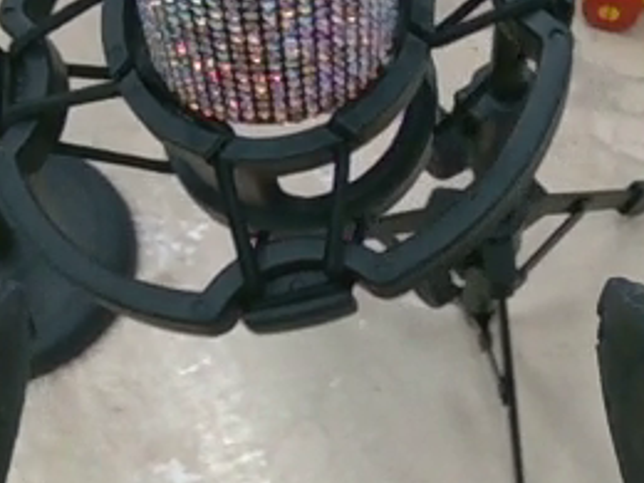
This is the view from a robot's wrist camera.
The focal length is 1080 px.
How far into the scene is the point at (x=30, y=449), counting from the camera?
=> 42.9 centimeters
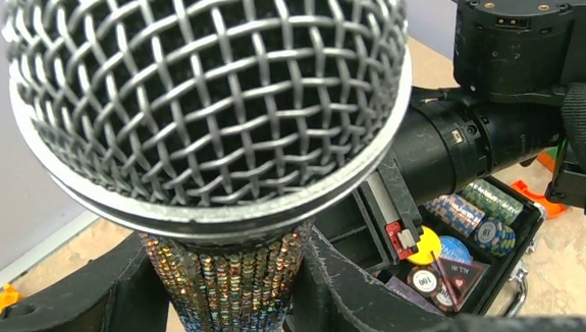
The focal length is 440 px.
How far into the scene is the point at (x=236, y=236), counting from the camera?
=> 6.3 centimeters
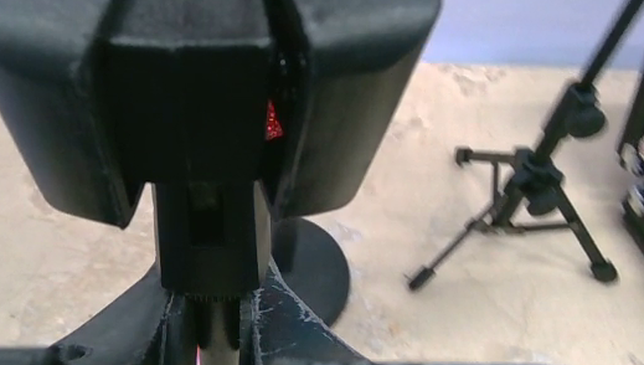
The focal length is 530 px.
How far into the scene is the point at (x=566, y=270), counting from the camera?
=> 47.1 centimeters
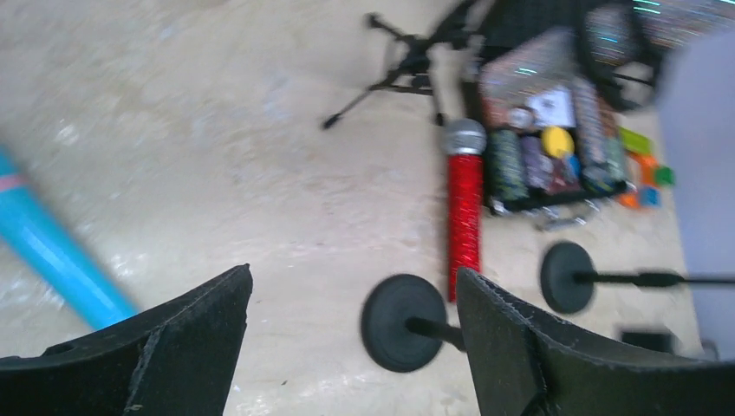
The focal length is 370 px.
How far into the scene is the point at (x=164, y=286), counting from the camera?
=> 33.7 centimeters
